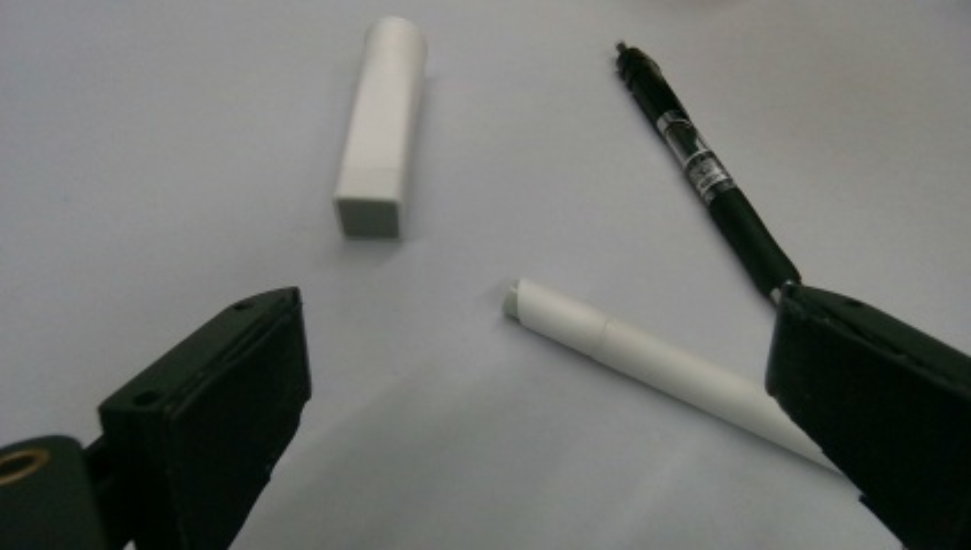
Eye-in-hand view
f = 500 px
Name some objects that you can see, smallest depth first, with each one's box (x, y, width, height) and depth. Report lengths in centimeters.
1. white pen: [504, 280, 334, 192]; 13.5 cm
2. white rectangular stick: [334, 16, 92, 222]; 14.2 cm
3. black pen: [616, 41, 183, 261]; 16.8 cm

